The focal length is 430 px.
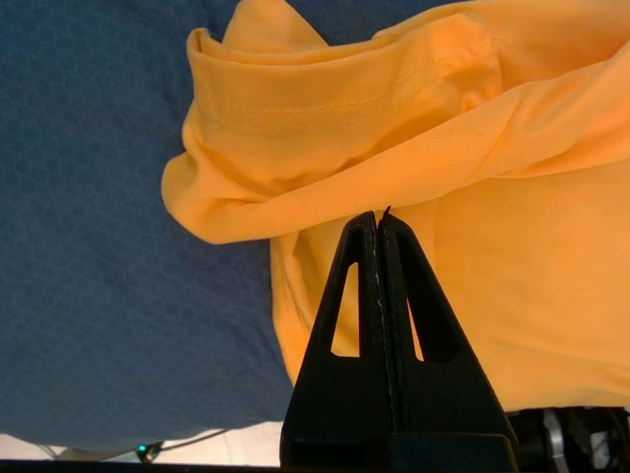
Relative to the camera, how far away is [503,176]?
16.5cm

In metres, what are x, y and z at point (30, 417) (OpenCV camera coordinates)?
(-0.150, 0.096, 0.233)

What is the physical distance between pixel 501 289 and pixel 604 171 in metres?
0.071

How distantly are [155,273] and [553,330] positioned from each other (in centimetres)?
19.8

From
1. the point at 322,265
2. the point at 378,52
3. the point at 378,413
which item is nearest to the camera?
the point at 378,413

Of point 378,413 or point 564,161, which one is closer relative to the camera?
point 378,413

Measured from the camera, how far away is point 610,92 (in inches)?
5.54

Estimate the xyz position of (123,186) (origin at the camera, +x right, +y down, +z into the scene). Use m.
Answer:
(-0.084, -0.022, 0.194)

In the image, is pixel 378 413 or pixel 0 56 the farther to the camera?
pixel 0 56

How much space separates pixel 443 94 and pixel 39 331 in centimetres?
21.4

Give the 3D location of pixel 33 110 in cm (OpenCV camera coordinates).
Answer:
(-12.0, -5.4, 19.0)

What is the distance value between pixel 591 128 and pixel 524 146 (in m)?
0.034

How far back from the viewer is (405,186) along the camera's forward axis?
146 mm

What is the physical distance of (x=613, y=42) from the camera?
0.161 m

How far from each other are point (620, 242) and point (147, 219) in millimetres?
222

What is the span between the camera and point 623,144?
0.157 meters

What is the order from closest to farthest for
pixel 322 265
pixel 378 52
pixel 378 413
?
pixel 378 413 → pixel 378 52 → pixel 322 265

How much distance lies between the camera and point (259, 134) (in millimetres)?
147

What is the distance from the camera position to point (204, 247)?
19.9cm

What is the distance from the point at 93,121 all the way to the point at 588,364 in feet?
0.882

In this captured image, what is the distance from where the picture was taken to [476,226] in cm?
19.0

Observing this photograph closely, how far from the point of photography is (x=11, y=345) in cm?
21.9
